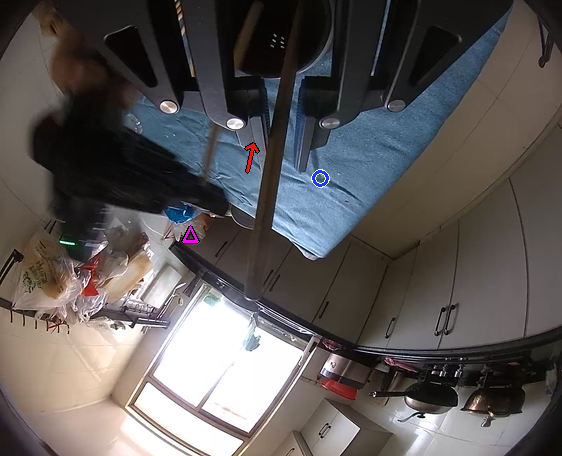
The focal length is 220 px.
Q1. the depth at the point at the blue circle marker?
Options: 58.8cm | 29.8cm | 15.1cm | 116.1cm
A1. 29.8cm

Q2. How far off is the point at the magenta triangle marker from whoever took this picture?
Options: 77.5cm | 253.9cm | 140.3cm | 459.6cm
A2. 140.3cm

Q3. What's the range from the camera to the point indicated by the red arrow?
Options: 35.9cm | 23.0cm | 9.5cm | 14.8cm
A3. 9.5cm

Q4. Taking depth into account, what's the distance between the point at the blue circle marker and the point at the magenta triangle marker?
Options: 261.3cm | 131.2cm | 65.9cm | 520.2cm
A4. 131.2cm

